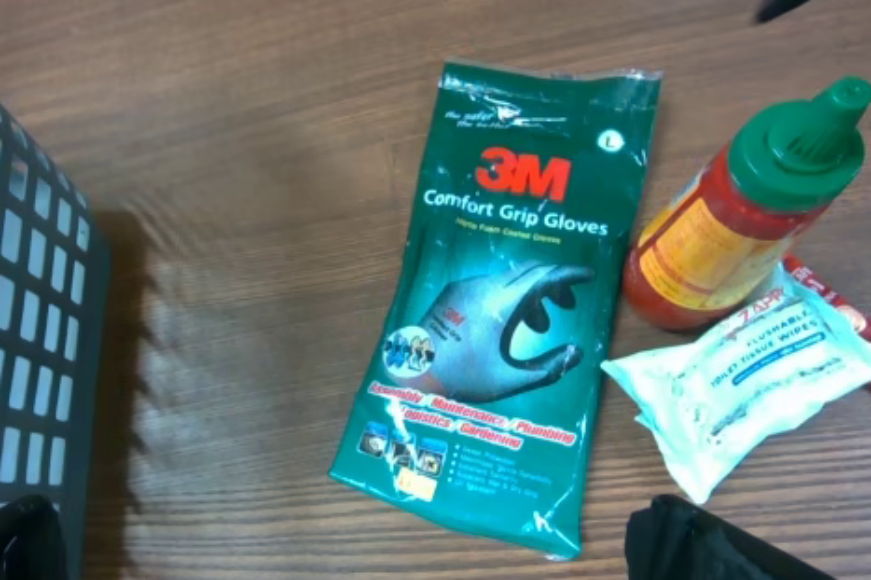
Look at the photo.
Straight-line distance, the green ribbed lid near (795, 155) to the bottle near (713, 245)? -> 5.4 cm
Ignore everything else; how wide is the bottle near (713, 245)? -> 4.4 cm
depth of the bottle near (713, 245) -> 26.4 cm
